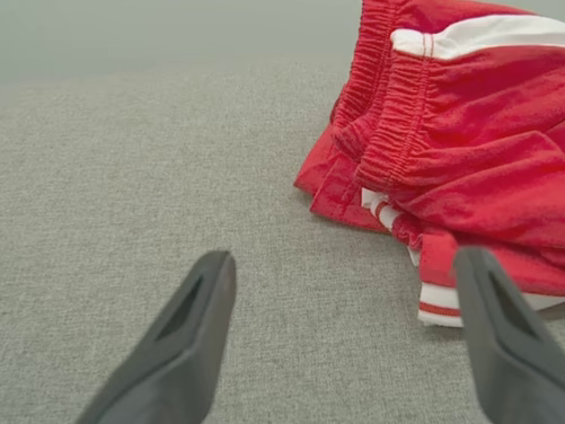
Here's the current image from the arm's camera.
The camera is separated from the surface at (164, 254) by 265 millimetres.
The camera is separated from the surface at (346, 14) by 730 millimetres.
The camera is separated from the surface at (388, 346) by 216 millimetres.
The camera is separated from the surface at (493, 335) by 82 millimetres.
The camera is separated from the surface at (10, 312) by 247 millimetres.
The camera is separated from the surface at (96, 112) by 400 millimetres.
